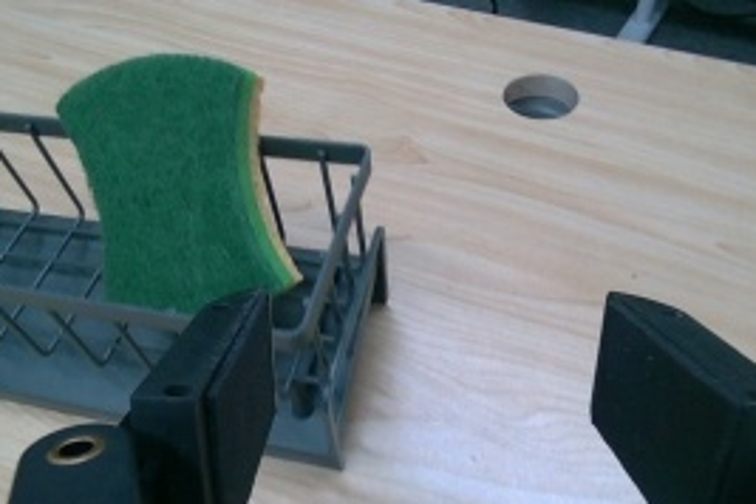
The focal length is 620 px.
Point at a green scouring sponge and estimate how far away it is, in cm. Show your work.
Location: (162, 114)
Edge pixels: (98, 202), (260, 161)
Apparent span = √((260 − 98)² + (202 − 161)²) = 167 px
Actual span ≈ 6.5 cm
Depth = focal length × actual span / apparent span = 620 × 6.5 / 167 = 24.1 cm
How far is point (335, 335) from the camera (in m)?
0.273
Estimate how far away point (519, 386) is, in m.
0.289
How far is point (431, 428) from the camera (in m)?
0.279
